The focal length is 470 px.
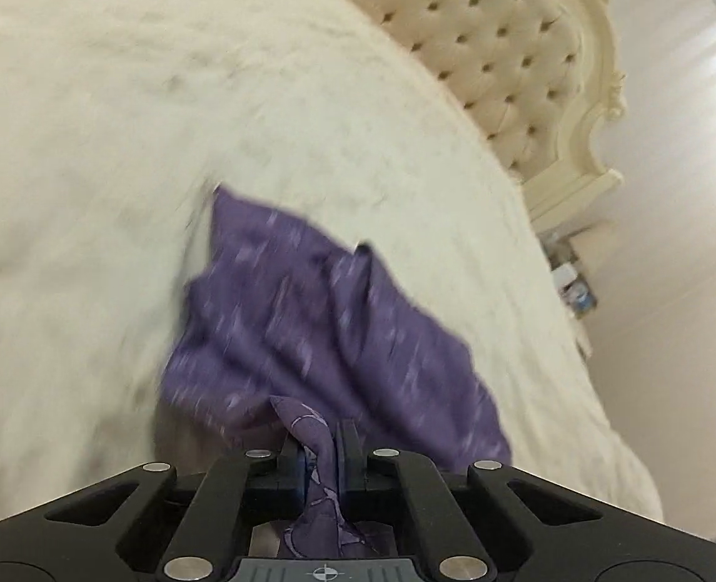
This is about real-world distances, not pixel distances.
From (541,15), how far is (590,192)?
734mm

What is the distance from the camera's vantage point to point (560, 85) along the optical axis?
151.4 cm

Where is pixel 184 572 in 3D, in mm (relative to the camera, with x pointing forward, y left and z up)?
(57, 26, -42)

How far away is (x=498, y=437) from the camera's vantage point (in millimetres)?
525

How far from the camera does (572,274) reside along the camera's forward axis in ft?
6.167

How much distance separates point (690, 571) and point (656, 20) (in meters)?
2.098

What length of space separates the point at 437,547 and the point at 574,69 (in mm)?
1834

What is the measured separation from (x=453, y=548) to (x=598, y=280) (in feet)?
6.963

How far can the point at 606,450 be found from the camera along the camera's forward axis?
74.2 cm

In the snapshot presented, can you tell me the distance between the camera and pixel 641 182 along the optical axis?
1684 millimetres

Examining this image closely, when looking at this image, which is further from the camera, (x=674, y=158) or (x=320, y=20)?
(x=674, y=158)

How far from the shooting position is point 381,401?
39.6 centimetres

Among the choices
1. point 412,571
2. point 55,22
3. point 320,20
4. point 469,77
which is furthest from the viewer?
point 469,77

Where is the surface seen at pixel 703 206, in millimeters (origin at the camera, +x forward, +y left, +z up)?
(1647, -1546, 416)

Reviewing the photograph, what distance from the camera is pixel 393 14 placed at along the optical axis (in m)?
1.384

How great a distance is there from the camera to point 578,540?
0.064 metres

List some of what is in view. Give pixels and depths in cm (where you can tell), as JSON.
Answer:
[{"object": "headboard", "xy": [486, 32], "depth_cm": 141.6}, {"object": "purple garment", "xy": [330, 308]}, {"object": "bed cover", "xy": [17, 158]}]

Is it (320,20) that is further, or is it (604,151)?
(604,151)
